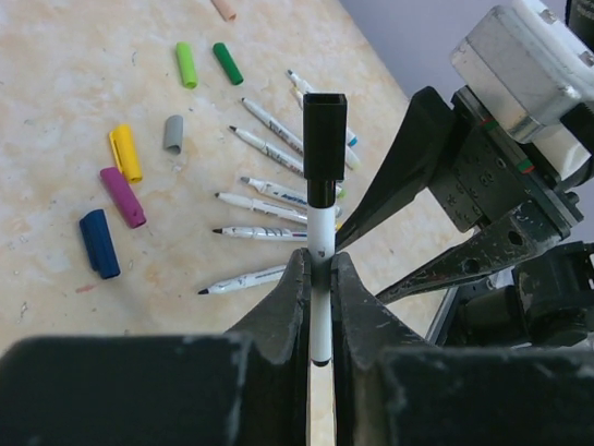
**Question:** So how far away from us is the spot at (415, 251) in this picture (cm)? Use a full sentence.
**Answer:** Seen from the camera, the spot at (415, 251) lies at a depth of 48.9 cm.

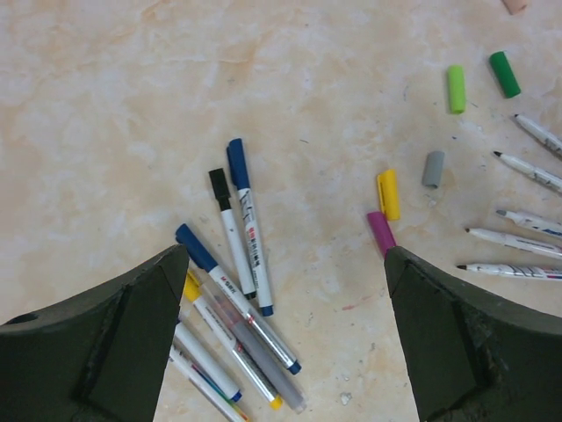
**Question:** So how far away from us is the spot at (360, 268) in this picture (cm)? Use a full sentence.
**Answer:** Seen from the camera, the spot at (360, 268) lies at a depth of 27.6 cm.

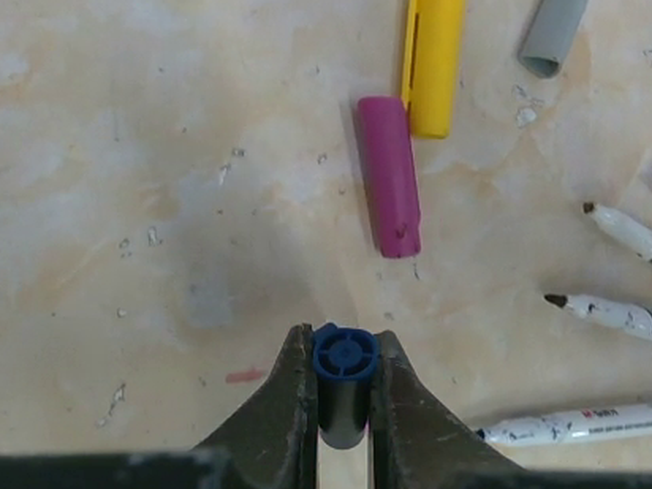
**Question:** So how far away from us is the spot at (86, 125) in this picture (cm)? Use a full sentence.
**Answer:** Seen from the camera, the spot at (86, 125) lies at a depth of 13.9 cm.

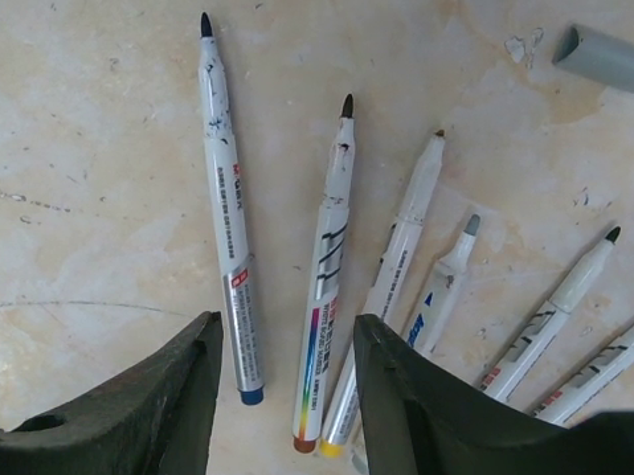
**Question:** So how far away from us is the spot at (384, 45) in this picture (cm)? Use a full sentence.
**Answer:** Seen from the camera, the spot at (384, 45) lies at a depth of 16.4 cm.

